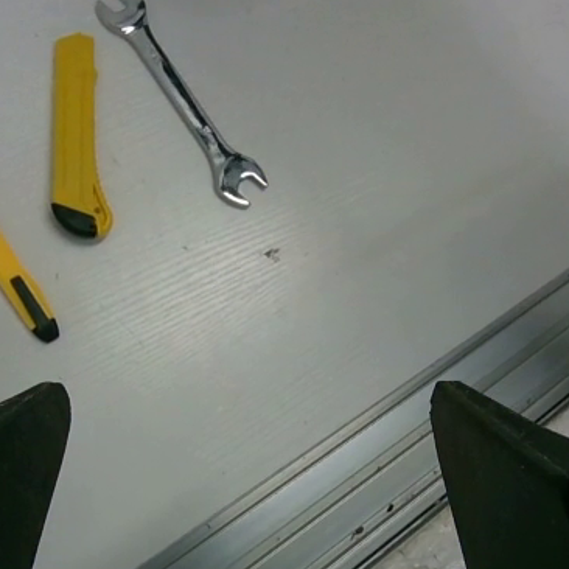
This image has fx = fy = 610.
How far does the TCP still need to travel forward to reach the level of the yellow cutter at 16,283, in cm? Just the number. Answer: 13.9
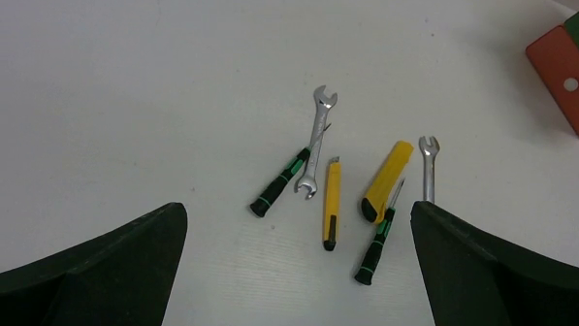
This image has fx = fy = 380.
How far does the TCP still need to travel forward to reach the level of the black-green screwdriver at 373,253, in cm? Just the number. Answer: 10.9
